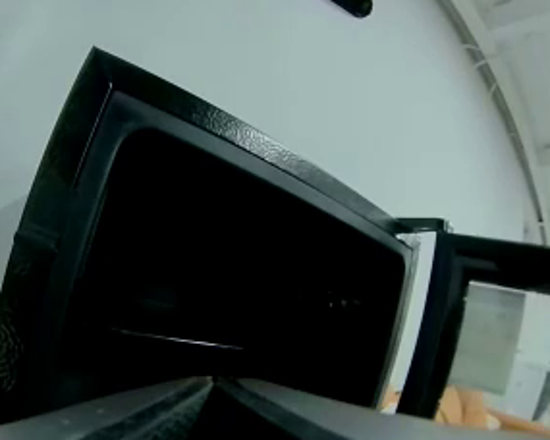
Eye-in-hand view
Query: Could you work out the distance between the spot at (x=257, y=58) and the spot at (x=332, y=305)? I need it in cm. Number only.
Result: 58.8
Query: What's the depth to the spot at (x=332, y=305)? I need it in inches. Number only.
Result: 14.1
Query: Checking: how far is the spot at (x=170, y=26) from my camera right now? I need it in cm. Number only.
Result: 51.3
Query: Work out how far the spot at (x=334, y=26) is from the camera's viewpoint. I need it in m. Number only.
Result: 0.873
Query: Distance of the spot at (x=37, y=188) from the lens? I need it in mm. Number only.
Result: 106
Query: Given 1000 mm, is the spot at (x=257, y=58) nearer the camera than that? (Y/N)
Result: Y
